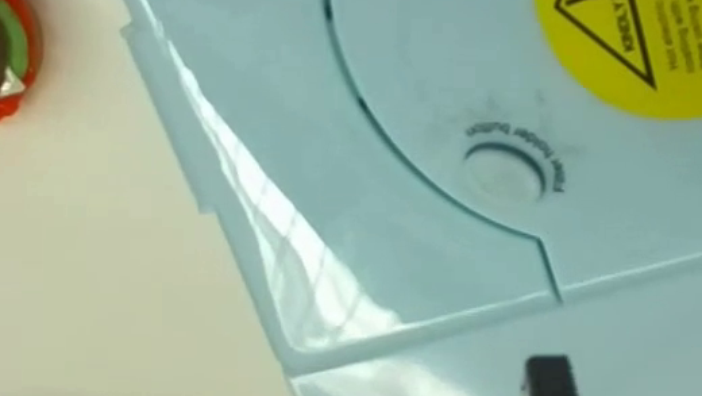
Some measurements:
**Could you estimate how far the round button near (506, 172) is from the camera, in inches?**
9.3

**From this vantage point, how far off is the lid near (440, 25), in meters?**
0.232

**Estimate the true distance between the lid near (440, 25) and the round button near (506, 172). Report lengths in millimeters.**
37

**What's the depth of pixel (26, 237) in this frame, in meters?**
0.533

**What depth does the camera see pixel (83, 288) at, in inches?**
21.0

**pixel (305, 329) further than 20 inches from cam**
No

